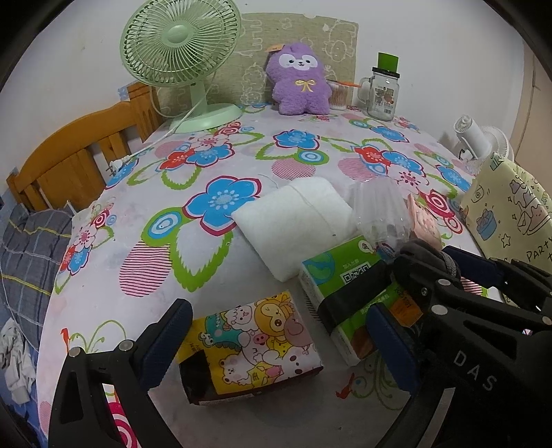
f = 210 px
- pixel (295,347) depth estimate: 99 mm
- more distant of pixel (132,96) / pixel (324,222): pixel (132,96)
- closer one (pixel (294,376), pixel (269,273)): pixel (294,376)
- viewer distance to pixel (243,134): 338 mm
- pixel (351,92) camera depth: 452 mm
